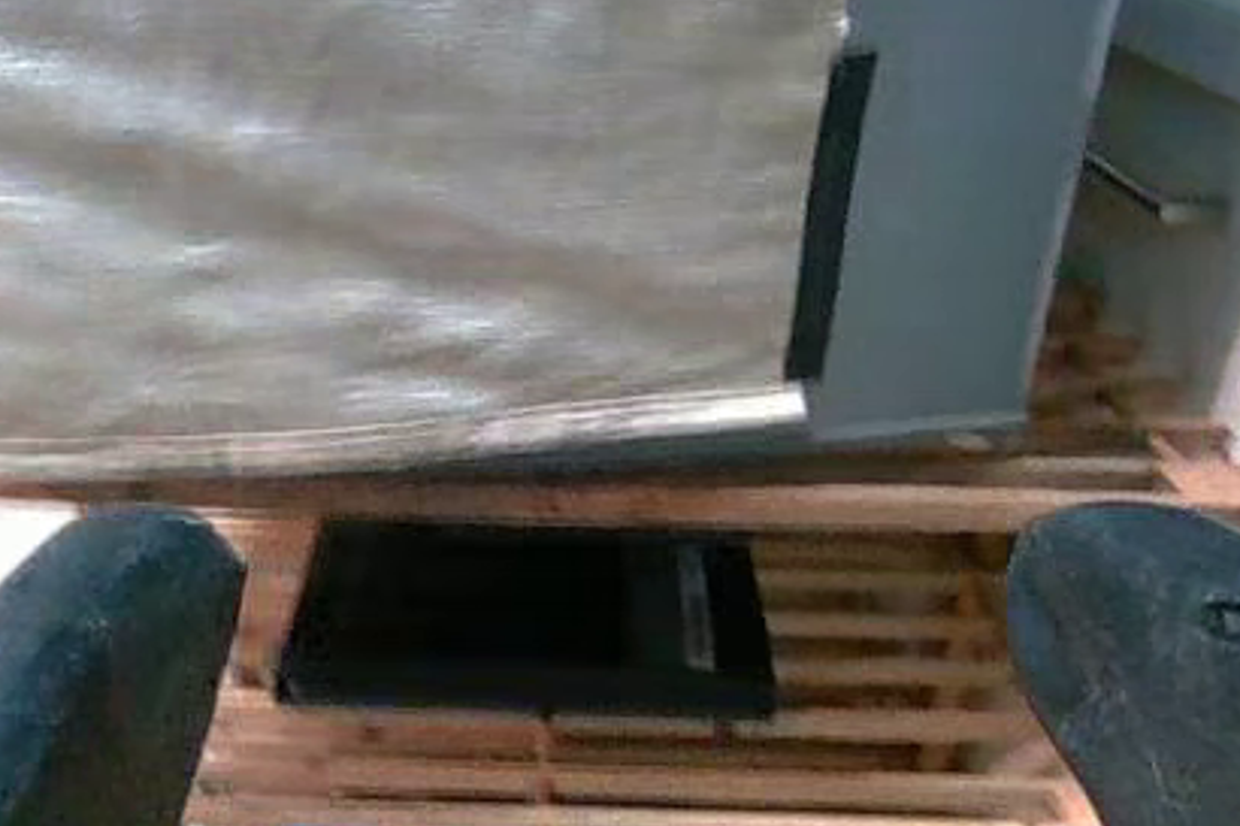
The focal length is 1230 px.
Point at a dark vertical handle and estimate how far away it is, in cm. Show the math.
Pixel: (836, 210)
Edge pixels: (800, 378), (854, 53)
Size in the image = √((854 − 800)² + (378 − 53)²) = 329 px
Actual size ≈ 11.2 cm
Depth = focal length × actual size / size in the image = 1230 × 11.2 / 329 = 41.9 cm
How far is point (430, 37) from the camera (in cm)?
36.6
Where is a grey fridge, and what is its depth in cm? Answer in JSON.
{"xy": [996, 83], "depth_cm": 39.8}
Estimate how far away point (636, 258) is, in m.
0.407
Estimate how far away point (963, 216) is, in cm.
42.5
